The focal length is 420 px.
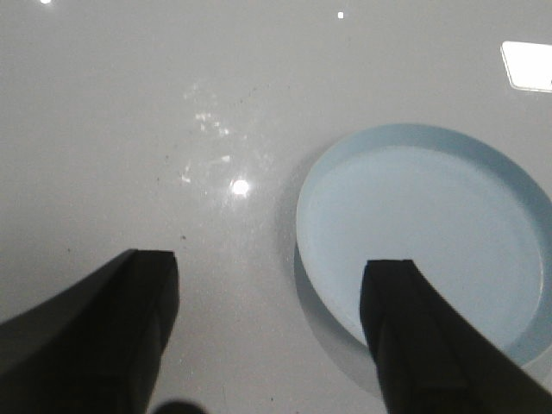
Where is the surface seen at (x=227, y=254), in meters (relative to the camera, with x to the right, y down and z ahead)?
(-0.034, 0.046, 0.289)

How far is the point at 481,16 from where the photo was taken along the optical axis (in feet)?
1.425

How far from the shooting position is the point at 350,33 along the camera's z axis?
1.348 feet

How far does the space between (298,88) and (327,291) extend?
18.0 cm

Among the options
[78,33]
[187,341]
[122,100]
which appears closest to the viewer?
[187,341]

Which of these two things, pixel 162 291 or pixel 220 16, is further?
pixel 220 16

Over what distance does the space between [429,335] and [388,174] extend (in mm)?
257

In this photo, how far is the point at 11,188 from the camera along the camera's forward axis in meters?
0.306

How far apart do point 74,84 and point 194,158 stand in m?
0.127

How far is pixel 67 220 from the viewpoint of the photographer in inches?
11.65

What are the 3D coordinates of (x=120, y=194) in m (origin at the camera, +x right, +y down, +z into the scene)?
(-0.113, 0.005, 0.308)

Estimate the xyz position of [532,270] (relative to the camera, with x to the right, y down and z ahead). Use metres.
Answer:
(0.178, 0.057, 0.296)

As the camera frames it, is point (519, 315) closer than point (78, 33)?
Yes

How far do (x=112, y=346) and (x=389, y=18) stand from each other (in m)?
0.425

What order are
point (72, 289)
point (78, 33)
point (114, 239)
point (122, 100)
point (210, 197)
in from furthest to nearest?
point (78, 33) → point (122, 100) → point (210, 197) → point (114, 239) → point (72, 289)

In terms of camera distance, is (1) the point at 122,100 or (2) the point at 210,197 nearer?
(2) the point at 210,197

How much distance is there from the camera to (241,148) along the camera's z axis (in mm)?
334

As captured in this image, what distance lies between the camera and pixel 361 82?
378 mm

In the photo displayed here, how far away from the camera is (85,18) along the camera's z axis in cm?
40.1

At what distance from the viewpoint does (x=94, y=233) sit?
29.2 centimetres

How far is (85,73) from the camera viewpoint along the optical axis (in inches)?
14.35

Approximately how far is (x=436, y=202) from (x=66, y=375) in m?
0.295

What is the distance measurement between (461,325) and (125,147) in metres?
0.294
